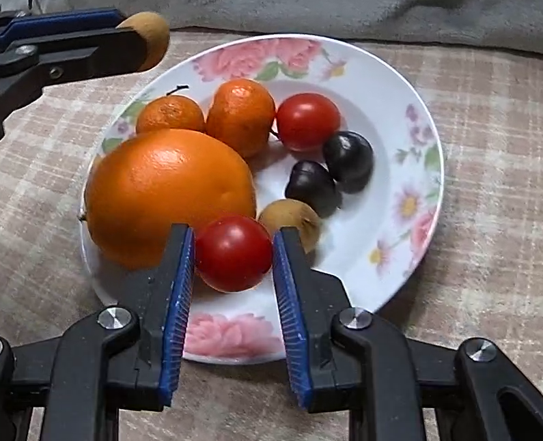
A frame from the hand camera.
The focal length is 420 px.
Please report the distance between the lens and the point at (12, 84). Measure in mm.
approximately 107 millimeters
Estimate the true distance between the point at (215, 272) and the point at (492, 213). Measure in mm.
approximately 142 millimeters
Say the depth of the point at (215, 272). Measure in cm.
approximately 12.4 centimeters
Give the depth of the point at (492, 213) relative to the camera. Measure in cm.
approximately 18.9 centimeters
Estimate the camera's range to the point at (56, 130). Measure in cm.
approximately 28.5 centimeters
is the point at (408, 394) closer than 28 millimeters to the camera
nope
